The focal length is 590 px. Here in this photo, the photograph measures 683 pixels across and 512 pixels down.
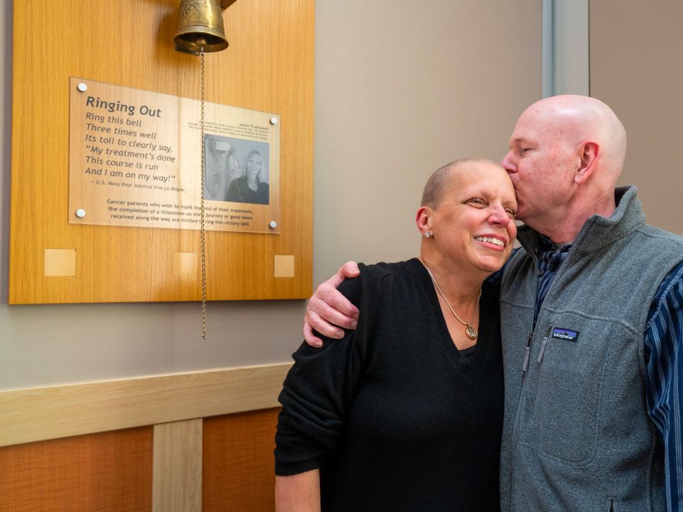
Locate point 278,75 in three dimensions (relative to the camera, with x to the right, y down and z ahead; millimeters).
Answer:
(-184, -526, 1725)

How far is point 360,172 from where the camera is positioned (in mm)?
1939

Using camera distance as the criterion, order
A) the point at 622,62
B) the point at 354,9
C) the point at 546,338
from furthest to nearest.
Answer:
the point at 622,62
the point at 354,9
the point at 546,338

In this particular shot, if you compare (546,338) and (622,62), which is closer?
(546,338)

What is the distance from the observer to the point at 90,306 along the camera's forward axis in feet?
4.82

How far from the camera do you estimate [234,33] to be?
1.65 m

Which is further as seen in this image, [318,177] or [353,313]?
[318,177]

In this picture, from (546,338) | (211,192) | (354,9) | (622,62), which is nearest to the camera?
(546,338)

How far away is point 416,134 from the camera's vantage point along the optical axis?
2.08m

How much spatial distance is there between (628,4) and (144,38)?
6.14 feet

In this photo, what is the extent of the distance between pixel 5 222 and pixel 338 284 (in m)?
0.77

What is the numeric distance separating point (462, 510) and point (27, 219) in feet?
3.85

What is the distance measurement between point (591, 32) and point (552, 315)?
5.58ft

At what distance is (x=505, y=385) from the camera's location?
4.45ft

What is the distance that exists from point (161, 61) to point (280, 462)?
1.04m

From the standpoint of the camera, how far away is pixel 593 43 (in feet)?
7.95

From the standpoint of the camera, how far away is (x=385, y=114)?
1.99m

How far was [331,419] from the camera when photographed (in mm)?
1263

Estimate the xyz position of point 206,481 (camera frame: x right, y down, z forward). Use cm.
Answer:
(-37, 62, 161)

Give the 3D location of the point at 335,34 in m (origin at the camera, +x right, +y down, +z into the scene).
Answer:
(-0.02, -0.71, 1.89)

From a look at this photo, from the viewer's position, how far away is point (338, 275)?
4.55ft

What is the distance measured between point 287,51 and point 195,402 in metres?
1.03

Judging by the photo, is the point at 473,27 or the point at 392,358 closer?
the point at 392,358
